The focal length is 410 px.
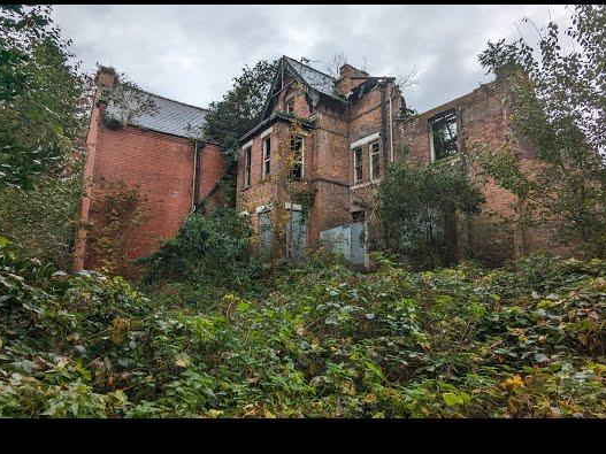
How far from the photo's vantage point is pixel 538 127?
271 inches

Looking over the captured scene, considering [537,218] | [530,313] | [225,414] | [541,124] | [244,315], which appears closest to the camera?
[225,414]

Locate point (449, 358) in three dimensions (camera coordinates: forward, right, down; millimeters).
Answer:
(3829, 1350, 1208)

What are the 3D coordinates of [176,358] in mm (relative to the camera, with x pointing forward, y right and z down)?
(3417, -1036, 1071)

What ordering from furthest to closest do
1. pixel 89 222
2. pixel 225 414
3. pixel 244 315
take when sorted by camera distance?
pixel 89 222, pixel 244 315, pixel 225 414

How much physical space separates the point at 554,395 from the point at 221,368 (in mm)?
2486

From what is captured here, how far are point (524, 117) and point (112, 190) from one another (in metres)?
12.5

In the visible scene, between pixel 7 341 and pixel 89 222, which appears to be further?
pixel 89 222

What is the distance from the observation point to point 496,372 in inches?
134

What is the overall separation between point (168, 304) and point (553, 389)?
27.1 ft

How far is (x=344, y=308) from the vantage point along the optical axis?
5014 millimetres

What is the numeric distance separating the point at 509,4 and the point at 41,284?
4.07 m

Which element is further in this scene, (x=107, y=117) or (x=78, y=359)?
(x=107, y=117)

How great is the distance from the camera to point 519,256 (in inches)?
363

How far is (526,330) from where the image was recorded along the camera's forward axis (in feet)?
14.0

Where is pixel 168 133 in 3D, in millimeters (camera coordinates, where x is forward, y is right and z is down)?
(15955, -5254, -3648)

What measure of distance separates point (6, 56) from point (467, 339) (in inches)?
189

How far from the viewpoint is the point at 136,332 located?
3849 mm

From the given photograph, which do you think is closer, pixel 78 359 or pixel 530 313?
pixel 78 359

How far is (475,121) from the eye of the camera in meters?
11.3

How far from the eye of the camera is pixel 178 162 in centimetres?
1604

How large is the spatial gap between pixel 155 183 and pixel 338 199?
6842 mm

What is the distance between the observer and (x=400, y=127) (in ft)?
43.9
